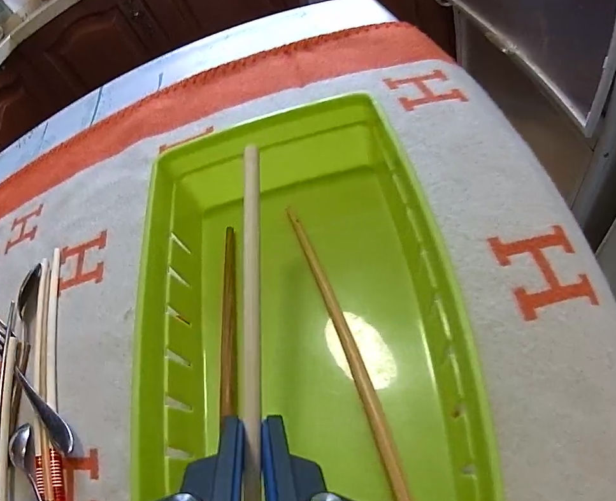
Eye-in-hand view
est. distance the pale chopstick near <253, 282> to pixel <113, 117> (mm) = 304
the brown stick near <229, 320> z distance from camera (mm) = 179
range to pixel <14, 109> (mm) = 710
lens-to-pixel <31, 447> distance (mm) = 165
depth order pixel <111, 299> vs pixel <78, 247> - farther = pixel <78, 247>
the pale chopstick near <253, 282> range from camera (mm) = 136
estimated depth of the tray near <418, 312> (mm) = 164
